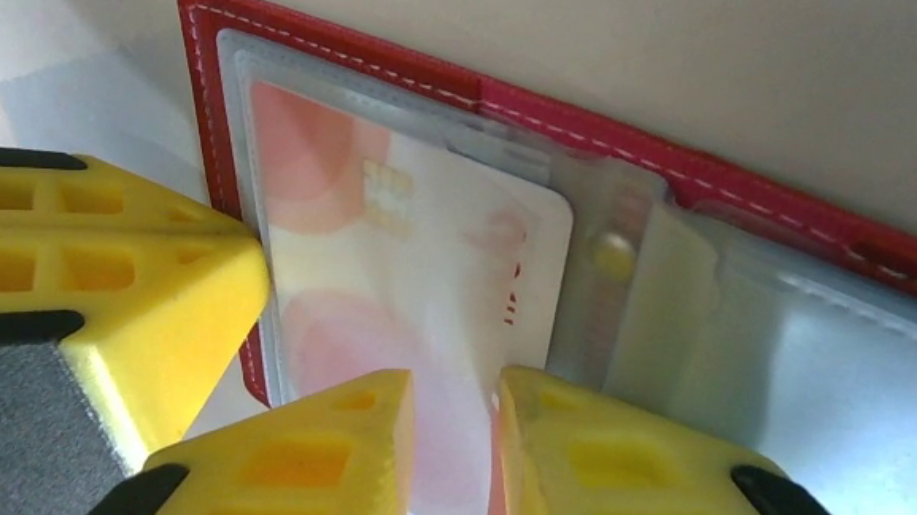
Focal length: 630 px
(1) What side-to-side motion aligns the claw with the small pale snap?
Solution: Looks like 18 mm to the right.
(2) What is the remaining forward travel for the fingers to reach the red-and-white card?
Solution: Estimated 10 mm.
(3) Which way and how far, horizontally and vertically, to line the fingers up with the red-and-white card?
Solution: Jog 6 mm to the left and 16 mm up.
